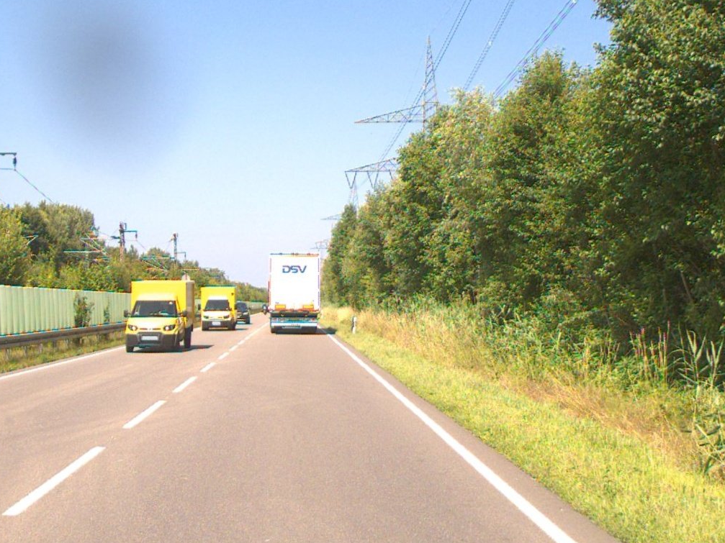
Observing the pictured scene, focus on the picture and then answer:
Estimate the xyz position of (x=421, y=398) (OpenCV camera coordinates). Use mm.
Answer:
(966, 1982, 19012)

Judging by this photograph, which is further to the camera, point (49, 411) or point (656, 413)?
point (49, 411)

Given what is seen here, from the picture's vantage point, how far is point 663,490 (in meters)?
9.41

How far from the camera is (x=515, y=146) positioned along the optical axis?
30.7 metres

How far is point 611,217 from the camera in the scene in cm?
2420

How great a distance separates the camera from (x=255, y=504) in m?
9.00

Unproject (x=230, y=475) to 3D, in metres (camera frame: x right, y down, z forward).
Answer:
(-1.18, 1.74, 10.30)

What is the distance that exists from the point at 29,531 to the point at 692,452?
7.30 metres

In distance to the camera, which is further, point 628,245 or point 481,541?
point 628,245

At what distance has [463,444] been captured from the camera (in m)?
12.9

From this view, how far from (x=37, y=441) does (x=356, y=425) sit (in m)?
4.00

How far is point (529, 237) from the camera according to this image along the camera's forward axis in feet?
104

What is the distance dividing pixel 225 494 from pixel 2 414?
7616mm

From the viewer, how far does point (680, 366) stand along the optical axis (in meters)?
21.1

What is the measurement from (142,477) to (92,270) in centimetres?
5196

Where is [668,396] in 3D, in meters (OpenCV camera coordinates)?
(4.60, 1.81, 17.68)

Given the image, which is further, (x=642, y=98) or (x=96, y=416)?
(x=642, y=98)

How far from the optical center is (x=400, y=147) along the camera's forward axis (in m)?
51.7

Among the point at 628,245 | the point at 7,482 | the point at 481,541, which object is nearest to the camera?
the point at 481,541

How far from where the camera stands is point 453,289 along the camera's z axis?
158 feet

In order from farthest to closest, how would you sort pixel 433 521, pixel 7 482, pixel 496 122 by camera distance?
pixel 496 122 > pixel 7 482 > pixel 433 521

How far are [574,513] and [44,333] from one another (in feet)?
84.5

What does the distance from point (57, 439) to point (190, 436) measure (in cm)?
151
